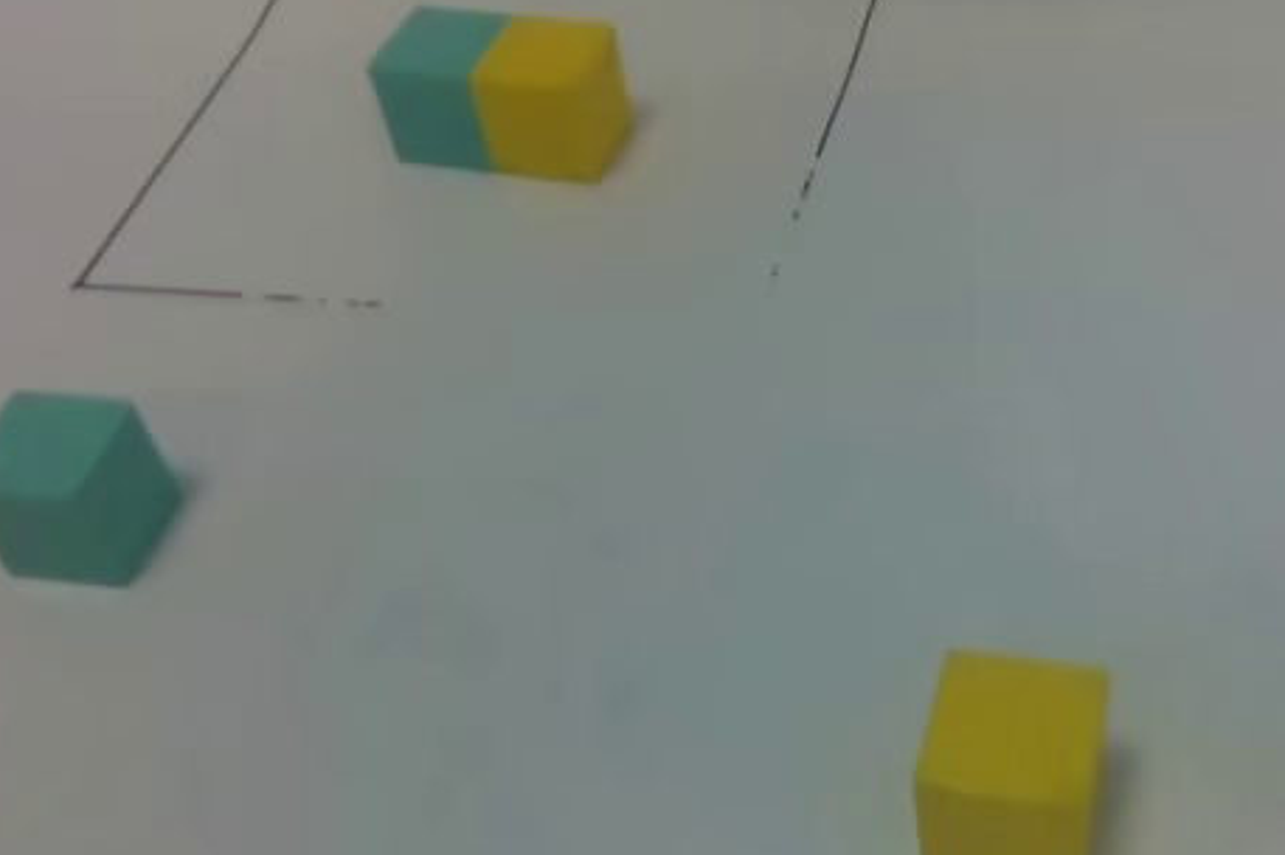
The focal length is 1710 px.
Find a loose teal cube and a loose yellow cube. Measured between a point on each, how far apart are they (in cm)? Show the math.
Loose teal cube: pixel (66, 487), depth ≈ 47.2 cm
Loose yellow cube: pixel (1010, 769), depth ≈ 38.5 cm
Difference across the image ≈ 25.8 cm
Depth difference = 47.2 - 38.5 = 8.7 cm
Distance = sqrt(difference across the image^2 + depth difference^2) = sqrt(25.8^2 + 8.7^2) = 27.2 cm
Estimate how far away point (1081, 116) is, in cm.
59.8
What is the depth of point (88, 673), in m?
0.480
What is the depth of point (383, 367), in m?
0.552
